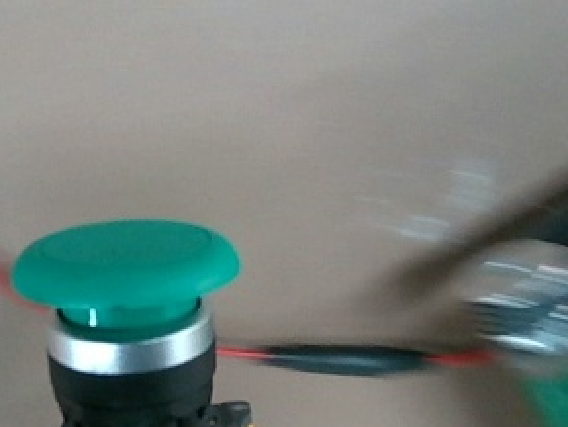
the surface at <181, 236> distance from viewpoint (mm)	142
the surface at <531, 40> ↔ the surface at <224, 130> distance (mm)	104
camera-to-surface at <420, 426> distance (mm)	284
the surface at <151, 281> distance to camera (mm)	124
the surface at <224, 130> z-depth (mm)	247
